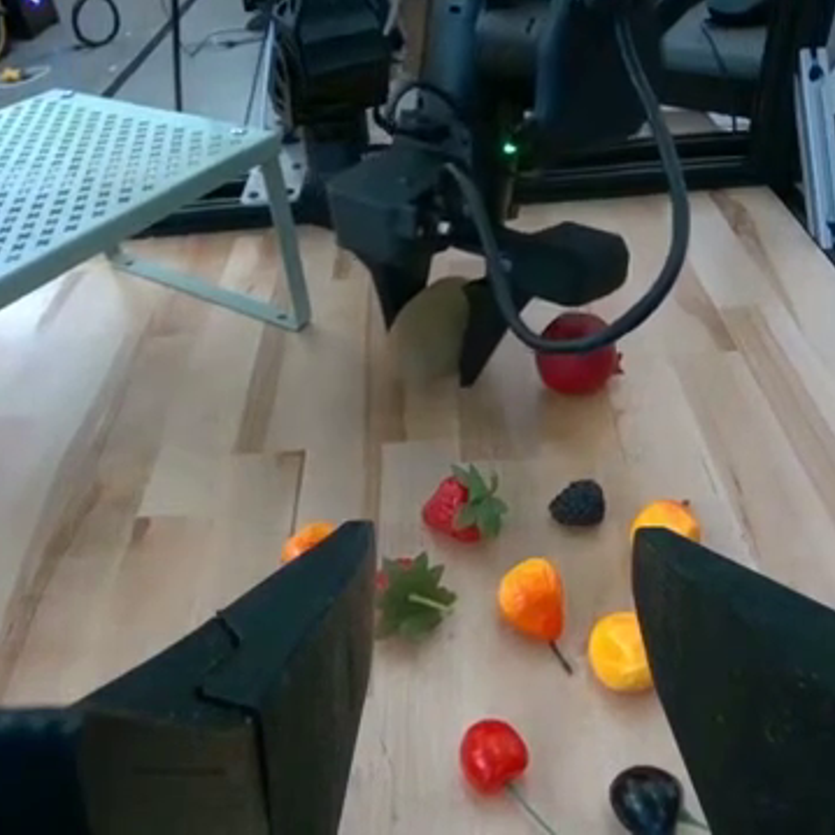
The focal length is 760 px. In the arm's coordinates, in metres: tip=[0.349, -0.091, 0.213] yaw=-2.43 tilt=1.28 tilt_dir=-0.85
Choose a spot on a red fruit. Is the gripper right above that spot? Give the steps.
Red fruit: pixel (494, 752)
Spot straight below the gripper: below the image
Gap right in the image ≈ 0.004 m
Gap up in the image ≈ 0.070 m
Image right, in the arm's axes = (cos(yaw), sin(yaw)) = (cos(-2.43), sin(-2.43)) = (-0.757, -0.653)
Image up, in the arm's axes = (-sin(yaw), cos(yaw)) = (0.653, -0.757)
Move = gap right × image right + gap up × image up = 0.004 × (-0.757, -0.653) + 0.070 × (0.653, -0.757) = (0.043, -0.056) m
Target = tip + move = (0.349, -0.091) + (0.043, -0.056) = (0.392, -0.147) m
Length of the move = √(0.043² + (-0.056)²) = 0.071 m
Lined up (within 0.02 m)? 0.071 ≥ 0.02, so no
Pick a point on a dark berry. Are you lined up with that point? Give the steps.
Dark berry: pixel (577, 508)
Spot straight below the gripper: below the image
Gap right in the image ≈ 0.052 m
Gap up in the image ≈ 0.190 m
Image right, in the arm's axes = (cos(yaw), sin(yaw)) = (cos(-2.43), sin(-2.43)) = (-0.757, -0.653)
Image up, in the arm's axes = (-sin(yaw), cos(yaw)) = (0.653, -0.757)
Move = gap right × image right + gap up × image up = 0.052 × (-0.757, -0.653) + 0.190 × (0.653, -0.757) = (0.085, -0.178) m
Target = tip + move = (0.349, -0.091) + (0.085, -0.178) = (0.434, -0.269) m
Length of the move = √(0.085² + (-0.178)²) = 0.197 m
Lined up (within 0.02 m)? 0.197 ≥ 0.02, so no
